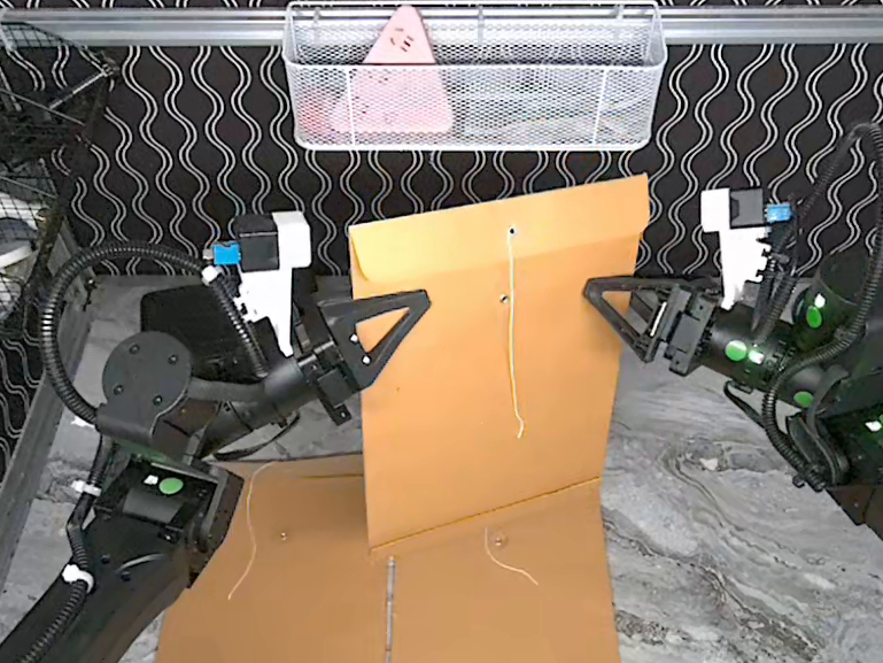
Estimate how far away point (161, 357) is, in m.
0.528
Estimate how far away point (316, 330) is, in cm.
58.3
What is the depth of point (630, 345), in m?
0.654
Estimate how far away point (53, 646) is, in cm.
47.2
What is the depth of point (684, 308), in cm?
62.7
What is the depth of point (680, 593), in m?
0.936
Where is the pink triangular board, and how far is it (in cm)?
(399, 89), 88.0 cm
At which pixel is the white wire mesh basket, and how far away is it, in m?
(598, 76), 0.861 m
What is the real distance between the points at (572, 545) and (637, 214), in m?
0.440
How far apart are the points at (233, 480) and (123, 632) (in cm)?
12.2
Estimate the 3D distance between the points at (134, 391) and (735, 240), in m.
0.437
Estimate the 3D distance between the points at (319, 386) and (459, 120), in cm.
44.4
